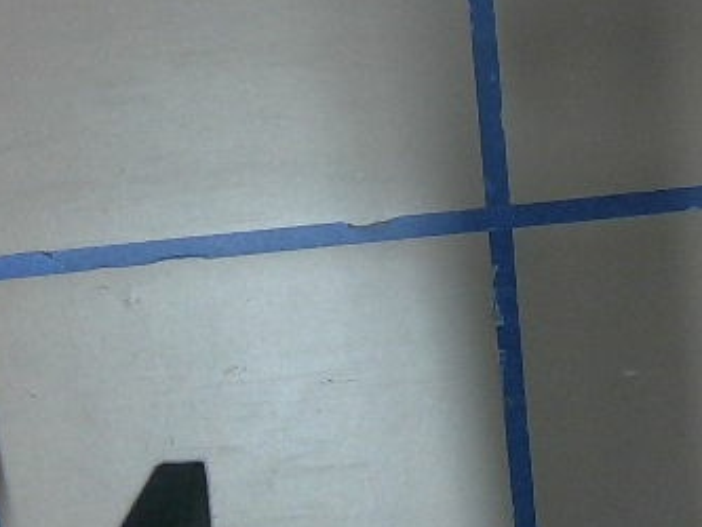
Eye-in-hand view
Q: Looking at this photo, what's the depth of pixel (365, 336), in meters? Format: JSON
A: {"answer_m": 0.420}
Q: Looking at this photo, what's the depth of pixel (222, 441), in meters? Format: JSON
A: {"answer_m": 0.439}
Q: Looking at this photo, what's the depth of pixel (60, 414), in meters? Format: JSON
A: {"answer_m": 0.443}
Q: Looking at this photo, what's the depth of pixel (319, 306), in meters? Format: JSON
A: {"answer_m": 0.419}
